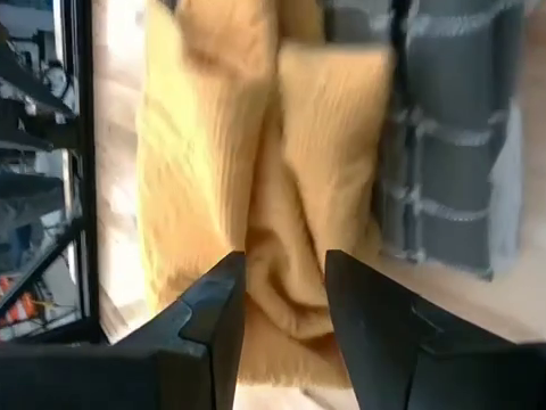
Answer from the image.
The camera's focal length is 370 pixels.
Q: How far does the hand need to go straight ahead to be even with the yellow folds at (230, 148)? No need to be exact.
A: Approximately 0.04 m.
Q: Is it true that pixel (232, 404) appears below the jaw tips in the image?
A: Yes.
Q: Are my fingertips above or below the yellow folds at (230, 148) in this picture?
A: In the picture, the fingertips are below the yellow folds at (230, 148).
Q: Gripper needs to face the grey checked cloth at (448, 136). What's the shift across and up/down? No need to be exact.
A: It needs 0.05 m to the right and 0.03 m up.
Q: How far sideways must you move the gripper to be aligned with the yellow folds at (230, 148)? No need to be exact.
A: 0.02 m to the left, more or less.
